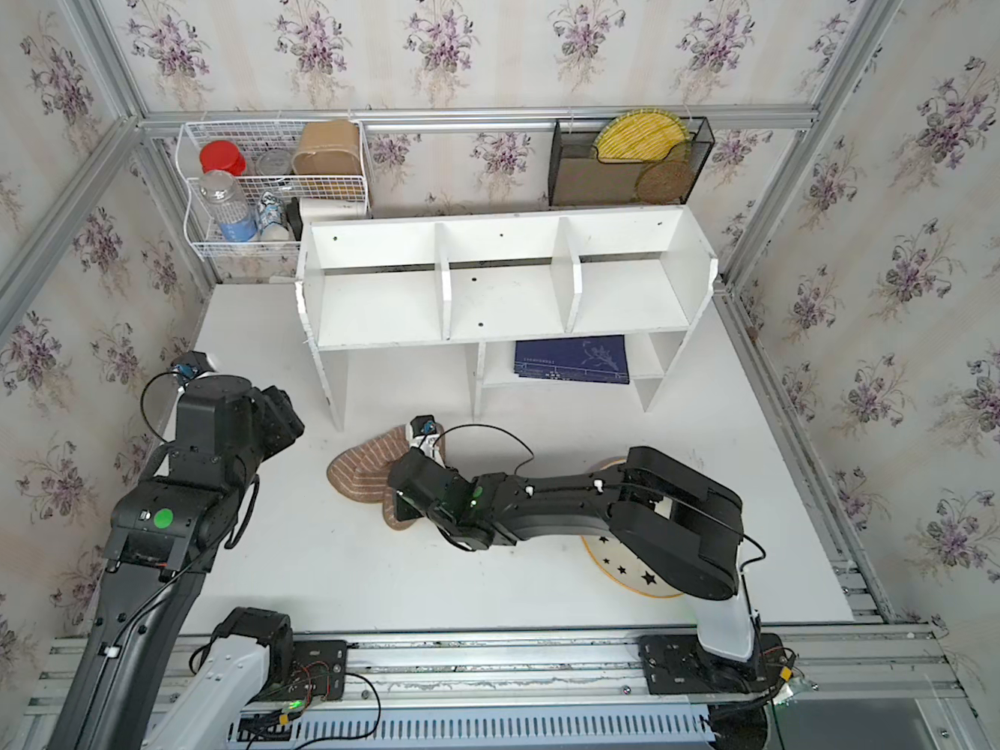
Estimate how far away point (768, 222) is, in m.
1.137
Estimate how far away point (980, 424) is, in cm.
73.8
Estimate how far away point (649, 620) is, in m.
0.791
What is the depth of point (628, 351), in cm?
94.7
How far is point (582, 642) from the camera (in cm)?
78.3
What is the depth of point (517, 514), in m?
0.607
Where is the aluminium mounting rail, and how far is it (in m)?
(885, 668), 0.758 m
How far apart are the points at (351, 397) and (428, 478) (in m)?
0.407
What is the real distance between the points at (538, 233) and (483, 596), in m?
0.552
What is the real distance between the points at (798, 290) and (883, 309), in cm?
19.7
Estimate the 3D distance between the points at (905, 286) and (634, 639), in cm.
67.9
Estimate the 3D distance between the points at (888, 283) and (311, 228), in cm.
91.4
